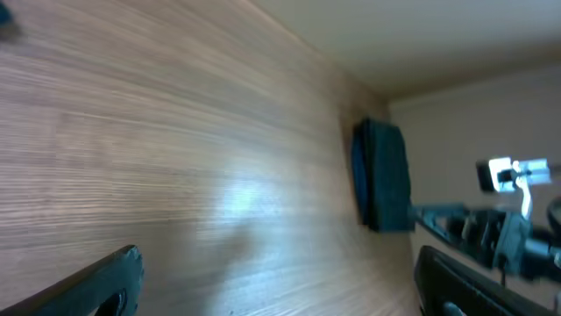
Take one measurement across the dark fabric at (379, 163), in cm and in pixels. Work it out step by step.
True size ≈ 26.5 cm
Edges: (375, 121), (387, 231)
Size in pixels = √((387 − 375)² + (231 − 121)²) = 111 px
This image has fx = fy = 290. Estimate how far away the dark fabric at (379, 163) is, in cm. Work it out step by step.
Distance from the camera = focal length × true size ÷ size in pixels = 290 × 26.5 ÷ 111 = 69.2 cm
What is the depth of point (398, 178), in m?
0.76
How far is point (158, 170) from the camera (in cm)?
31.9
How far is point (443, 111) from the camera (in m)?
0.93
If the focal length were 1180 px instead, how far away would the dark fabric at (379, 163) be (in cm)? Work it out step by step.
Distance from the camera = focal length × true size ÷ size in pixels = 1180 × 26.5 ÷ 111 = 281.7 cm
